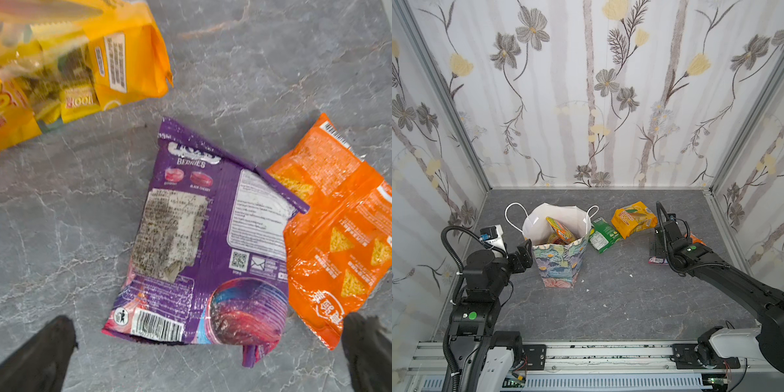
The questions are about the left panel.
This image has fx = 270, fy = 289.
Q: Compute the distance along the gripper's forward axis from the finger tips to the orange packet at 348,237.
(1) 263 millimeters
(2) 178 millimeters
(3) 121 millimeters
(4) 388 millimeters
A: (3) 121 millimeters
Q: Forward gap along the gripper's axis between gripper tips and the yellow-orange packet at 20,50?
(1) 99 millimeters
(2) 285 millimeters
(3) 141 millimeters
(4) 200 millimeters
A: (1) 99 millimeters
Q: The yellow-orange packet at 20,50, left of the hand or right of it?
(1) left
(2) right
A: (1) left
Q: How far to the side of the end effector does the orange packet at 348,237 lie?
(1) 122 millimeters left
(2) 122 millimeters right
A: (2) 122 millimeters right
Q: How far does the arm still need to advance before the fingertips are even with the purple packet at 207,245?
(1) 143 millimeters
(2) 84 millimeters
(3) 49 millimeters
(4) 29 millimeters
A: (2) 84 millimeters
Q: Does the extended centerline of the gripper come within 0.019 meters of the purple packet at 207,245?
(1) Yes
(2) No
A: (2) No
